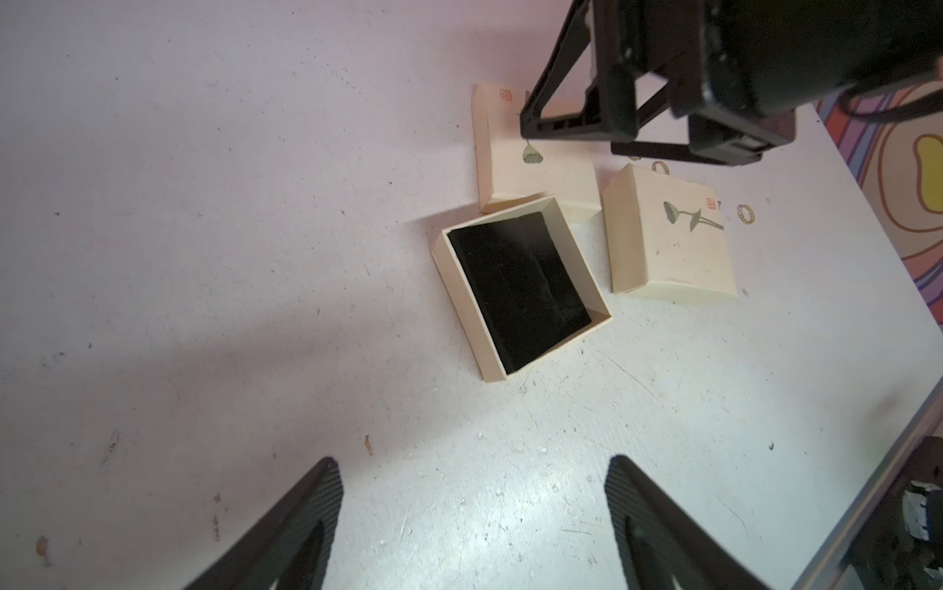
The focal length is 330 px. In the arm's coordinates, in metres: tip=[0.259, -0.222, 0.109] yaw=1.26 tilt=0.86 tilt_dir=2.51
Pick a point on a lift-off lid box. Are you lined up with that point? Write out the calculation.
Lift-off lid box: pixel (521, 288)
Going straight down, the gripper lands at: (413, 447)
Offset right in the picture ≈ 0.055 m
Offset up in the picture ≈ 0.083 m
Picture right, in the arm's axes = (cos(yaw), sin(yaw)) = (cos(1.26), sin(1.26)) = (0.306, 0.952)
Picture up, in the arm's axes = (-sin(yaw), cos(yaw)) = (-0.952, 0.306)
Move = offset right · picture right + offset up · picture up = 0.055 · (0.306, 0.952) + 0.083 · (-0.952, 0.306) = (-0.062, 0.078) m
Goal = tip + move = (0.259, -0.222) + (-0.062, 0.078) = (0.197, -0.144) m
Length of the move = √((-0.062)² + 0.078²) = 0.100 m
Lined up (within 0.02 m)? 0.100 ≥ 0.02, so no
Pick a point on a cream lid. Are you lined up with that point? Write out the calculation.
Cream lid: pixel (669, 233)
Going straight down, the gripper lands at: (413, 447)
Offset right in the picture ≈ 0.168 m
Offset up in the picture ≈ 0.130 m
Picture right, in the arm's axes = (cos(yaw), sin(yaw)) = (cos(1.26), sin(1.26)) = (0.306, 0.952)
Picture up, in the arm's axes = (-sin(yaw), cos(yaw)) = (-0.952, 0.306)
Move = offset right · picture right + offset up · picture up = 0.168 · (0.306, 0.952) + 0.130 · (-0.952, 0.306) = (-0.072, 0.200) m
Goal = tip + move = (0.259, -0.222) + (-0.072, 0.200) = (0.187, -0.022) m
Length of the move = √((-0.072)² + 0.200²) = 0.213 m
Lined up (within 0.02 m)? 0.213 ≥ 0.02, so no
